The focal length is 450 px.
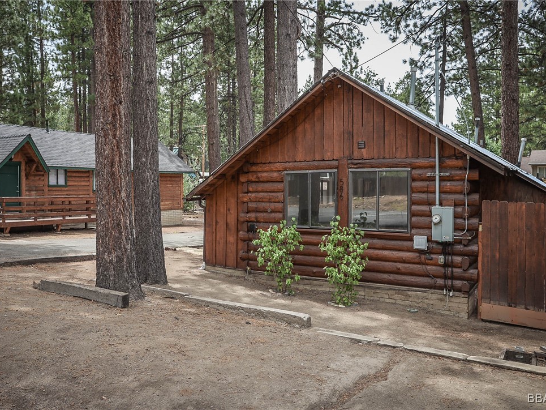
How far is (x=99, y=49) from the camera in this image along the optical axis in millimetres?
7934

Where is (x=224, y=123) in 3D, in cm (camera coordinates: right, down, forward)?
(-482, -808, 4450)

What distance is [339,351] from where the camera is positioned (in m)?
6.03

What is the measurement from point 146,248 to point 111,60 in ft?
13.9

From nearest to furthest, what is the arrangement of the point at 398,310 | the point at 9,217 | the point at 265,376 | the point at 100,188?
the point at 265,376 → the point at 100,188 → the point at 398,310 → the point at 9,217

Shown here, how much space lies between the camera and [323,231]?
10.7 metres

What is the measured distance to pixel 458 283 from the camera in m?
9.18

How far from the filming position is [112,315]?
686 centimetres

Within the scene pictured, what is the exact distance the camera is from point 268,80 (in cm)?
1838

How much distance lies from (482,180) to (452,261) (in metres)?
2.32

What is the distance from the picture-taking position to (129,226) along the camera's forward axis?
8.06m

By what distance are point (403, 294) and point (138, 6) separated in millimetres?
8677

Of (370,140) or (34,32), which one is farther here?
(34,32)

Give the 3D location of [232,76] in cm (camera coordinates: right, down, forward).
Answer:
(-277, -885, 3096)

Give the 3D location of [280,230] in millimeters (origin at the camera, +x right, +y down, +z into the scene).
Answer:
(196, 646, 11319)

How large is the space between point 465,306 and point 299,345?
463 centimetres

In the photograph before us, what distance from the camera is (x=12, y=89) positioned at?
31235 millimetres

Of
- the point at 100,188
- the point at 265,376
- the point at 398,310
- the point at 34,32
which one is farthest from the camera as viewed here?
the point at 34,32

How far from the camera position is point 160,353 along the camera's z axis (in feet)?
17.7

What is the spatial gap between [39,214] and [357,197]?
1592 centimetres

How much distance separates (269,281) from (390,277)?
320cm

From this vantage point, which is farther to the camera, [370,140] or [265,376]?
[370,140]

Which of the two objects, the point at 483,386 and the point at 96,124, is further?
the point at 96,124
